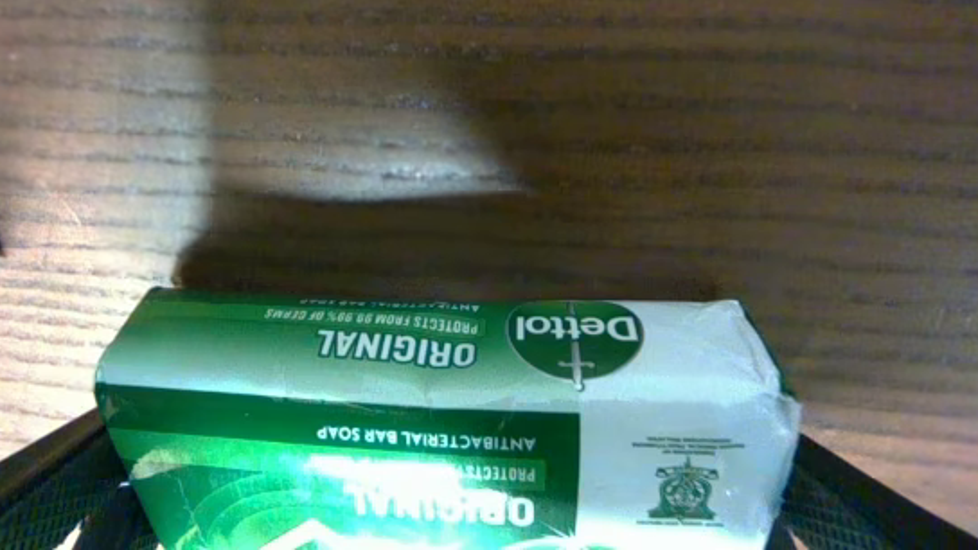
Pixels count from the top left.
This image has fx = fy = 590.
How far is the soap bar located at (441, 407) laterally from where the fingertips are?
right by 1mm
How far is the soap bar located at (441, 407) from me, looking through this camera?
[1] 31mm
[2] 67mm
2
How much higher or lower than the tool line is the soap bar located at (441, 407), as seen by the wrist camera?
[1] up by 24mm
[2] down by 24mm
1
